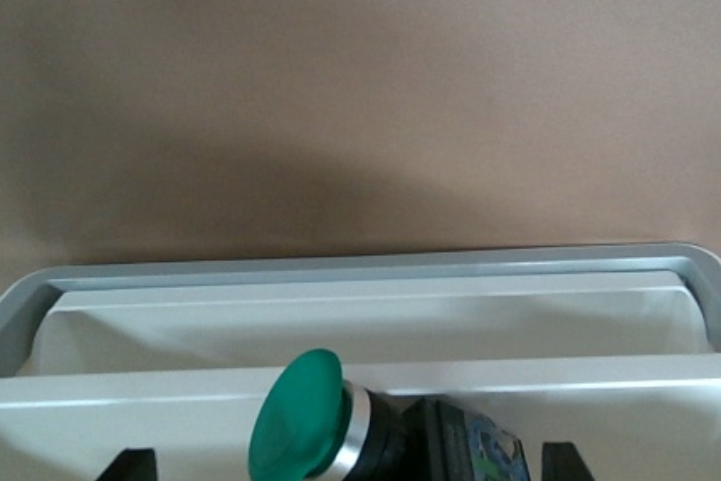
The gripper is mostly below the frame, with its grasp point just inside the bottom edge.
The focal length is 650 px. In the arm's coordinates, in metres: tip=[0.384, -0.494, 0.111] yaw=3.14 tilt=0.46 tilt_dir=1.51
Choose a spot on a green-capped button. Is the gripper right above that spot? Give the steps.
Green-capped button: pixel (294, 436)
Spot straight below the gripper: (354, 459)
Offset right in the picture ≈ -0.013 m
Offset up in the picture ≈ 0.013 m
Picture right, in the arm's axes = (cos(yaw), sin(yaw)) = (cos(3.14), sin(3.14)) = (-1.000, 0.002)
Picture up, in the arm's axes = (-sin(yaw), cos(yaw)) = (-0.002, -1.000)
Move = offset right · picture right + offset up · picture up = -0.013 · (-1.000, 0.002) + 0.013 · (-0.002, -1.000) = (0.013, -0.013) m
New position = tip + move = (0.384, -0.494) + (0.013, -0.013) = (0.397, -0.507) m
Length of the move = √(0.013² + (-0.013)²) = 0.018 m
Lined up (within 0.02 m)? 0.018 < 0.02, so yes
